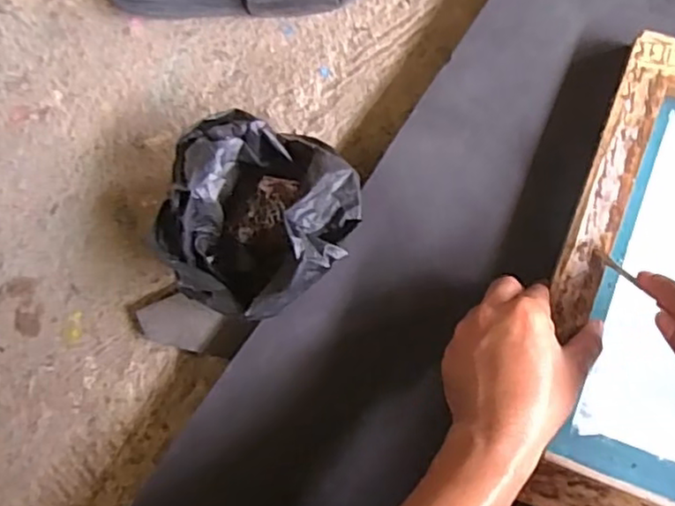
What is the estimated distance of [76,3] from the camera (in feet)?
2.149

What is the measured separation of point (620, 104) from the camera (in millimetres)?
472

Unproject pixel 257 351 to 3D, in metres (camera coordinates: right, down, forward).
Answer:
(-0.062, 0.079, 0.545)

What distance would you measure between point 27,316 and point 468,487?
447mm

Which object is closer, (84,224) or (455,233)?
(455,233)

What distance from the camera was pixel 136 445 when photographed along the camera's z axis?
0.607 meters

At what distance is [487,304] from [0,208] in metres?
0.480

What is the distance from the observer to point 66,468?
2.046ft

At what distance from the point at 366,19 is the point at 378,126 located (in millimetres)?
104

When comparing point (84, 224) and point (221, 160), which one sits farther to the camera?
point (84, 224)

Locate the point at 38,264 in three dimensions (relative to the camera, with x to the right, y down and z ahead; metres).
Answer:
(-0.272, 0.008, 0.644)

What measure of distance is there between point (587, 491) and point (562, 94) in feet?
1.013

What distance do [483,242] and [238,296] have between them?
0.656 feet

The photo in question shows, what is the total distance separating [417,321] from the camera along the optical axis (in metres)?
0.538

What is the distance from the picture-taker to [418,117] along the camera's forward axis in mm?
532

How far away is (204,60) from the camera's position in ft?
2.055

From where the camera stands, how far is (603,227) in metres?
0.466

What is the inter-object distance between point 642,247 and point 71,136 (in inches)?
21.01

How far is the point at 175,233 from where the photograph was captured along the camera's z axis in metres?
0.542

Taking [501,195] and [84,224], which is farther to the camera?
[84,224]

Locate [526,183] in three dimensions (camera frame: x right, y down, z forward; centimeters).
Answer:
(15.8, -5.8, 51.3)
